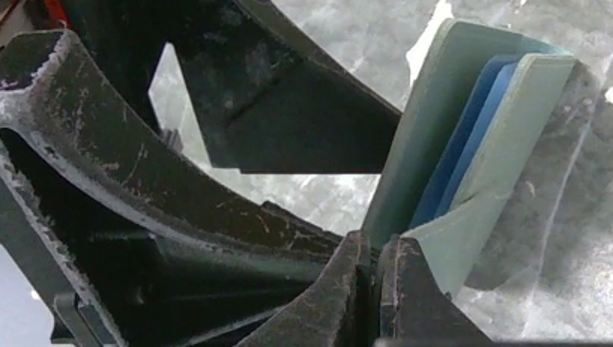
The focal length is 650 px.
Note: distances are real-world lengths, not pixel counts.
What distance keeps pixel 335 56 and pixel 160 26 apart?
0.413 ft

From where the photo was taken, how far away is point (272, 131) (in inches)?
8.45

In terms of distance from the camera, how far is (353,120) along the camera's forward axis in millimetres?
208

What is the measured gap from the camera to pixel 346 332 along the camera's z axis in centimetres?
9.2

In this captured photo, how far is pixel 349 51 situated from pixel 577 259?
139 millimetres

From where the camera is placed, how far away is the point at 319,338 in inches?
3.48

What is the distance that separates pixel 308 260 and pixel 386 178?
4.6 cm

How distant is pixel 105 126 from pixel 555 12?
17.1 centimetres

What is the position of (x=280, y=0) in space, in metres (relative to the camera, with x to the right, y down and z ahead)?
(-0.012, -0.086, 0.331)

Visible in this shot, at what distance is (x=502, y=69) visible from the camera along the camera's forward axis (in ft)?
0.574

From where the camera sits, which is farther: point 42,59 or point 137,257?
point 137,257

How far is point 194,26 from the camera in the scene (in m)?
0.190

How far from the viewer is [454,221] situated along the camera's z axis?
186mm

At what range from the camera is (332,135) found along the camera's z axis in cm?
21.3

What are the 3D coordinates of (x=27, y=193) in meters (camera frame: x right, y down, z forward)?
(-0.048, 0.003, 0.124)

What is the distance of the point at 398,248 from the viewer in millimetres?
133

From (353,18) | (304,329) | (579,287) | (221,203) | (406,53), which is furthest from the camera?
(353,18)

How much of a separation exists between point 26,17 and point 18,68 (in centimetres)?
3.3

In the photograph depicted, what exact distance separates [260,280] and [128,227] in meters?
0.034

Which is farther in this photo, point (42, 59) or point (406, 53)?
point (406, 53)

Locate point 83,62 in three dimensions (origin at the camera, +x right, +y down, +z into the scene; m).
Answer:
(-0.038, -0.019, 0.120)

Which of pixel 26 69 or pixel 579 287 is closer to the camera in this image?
pixel 26 69

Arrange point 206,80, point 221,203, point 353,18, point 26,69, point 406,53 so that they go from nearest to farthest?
point 26,69 < point 221,203 < point 206,80 < point 406,53 < point 353,18
